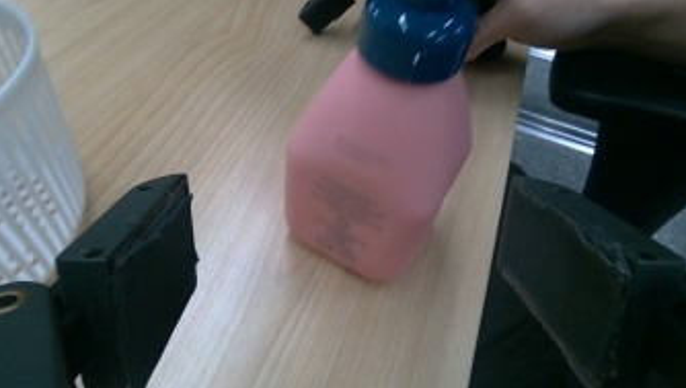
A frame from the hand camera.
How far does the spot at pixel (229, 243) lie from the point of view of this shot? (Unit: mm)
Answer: About 234 mm from the camera.
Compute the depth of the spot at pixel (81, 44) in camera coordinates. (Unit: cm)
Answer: Maybe 31.3 cm.
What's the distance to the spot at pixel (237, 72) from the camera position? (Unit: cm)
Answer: I'd say 31.7 cm.
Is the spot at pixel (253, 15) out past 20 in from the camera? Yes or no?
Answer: No.
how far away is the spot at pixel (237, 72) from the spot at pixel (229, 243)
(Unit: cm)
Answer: About 14.0 cm apart.
